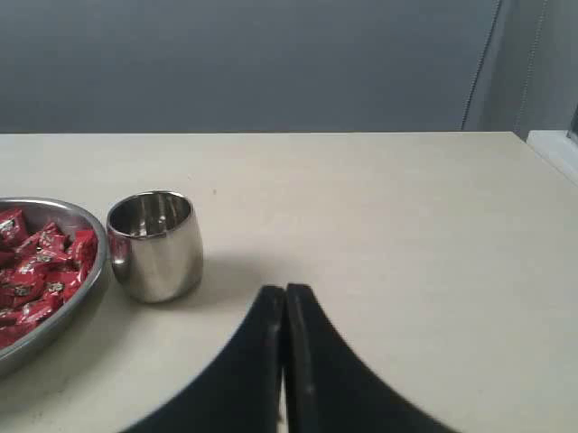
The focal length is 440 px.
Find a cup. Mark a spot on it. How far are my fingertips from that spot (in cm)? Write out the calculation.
Where the fingertips would meet: pixel (285, 315), depth ≈ 12.0 cm
Cup: pixel (156, 245), depth ≈ 33.5 cm
Forward = object depth − fingertip depth = 33.5 − 12.0 = 21.5 cm
Right of the fingertips ≈ -9.7 cm
Down from the fingertips ≈ 0.4 cm
Total distance = √(forward² + right² + down²) = √(21.5² + (-9.7)² + 0.4²) = 23.6 cm
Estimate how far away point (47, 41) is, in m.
0.841
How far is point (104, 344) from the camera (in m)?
0.341
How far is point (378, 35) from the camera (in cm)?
88.2
